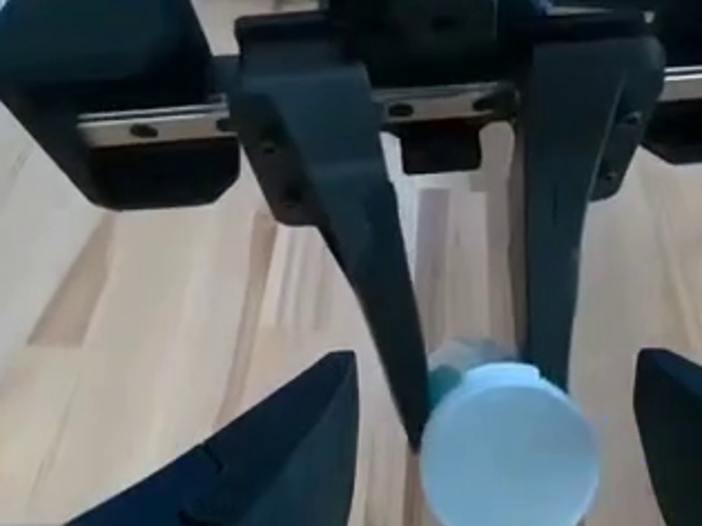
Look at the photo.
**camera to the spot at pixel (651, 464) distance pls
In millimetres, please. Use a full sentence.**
In this image, the depth of the spot at pixel (651, 464) is roughly 96mm.

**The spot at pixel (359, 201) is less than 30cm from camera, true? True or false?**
True.

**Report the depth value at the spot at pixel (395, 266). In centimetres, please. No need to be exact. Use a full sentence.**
From where the picture was taken, the spot at pixel (395, 266) is about 14cm away.

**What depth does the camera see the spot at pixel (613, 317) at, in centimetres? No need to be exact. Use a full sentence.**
From the viewpoint of this photo, the spot at pixel (613, 317) is 41cm away.

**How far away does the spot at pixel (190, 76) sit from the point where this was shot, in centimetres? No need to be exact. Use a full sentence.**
In this image, the depth of the spot at pixel (190, 76) is roughly 15cm.

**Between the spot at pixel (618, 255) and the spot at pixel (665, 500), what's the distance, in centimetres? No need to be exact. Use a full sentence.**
The vector from the spot at pixel (618, 255) to the spot at pixel (665, 500) has a length of 37cm.

